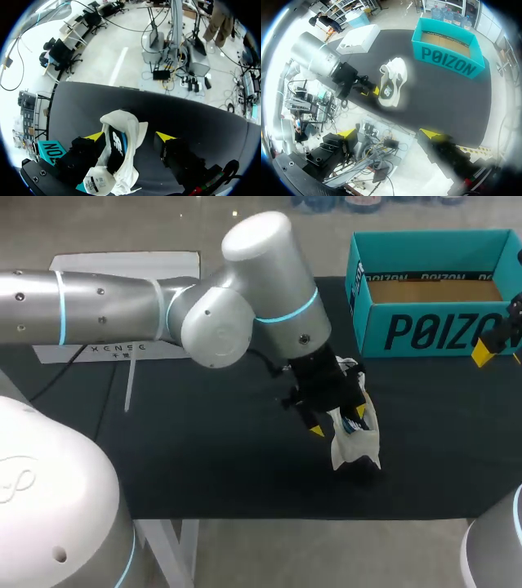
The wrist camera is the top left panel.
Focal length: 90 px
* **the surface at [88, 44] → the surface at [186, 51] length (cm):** 255.7
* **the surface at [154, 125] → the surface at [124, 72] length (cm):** 111.5
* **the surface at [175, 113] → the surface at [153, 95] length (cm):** 8.0
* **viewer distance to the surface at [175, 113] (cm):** 20.6
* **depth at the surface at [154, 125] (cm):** 21.6
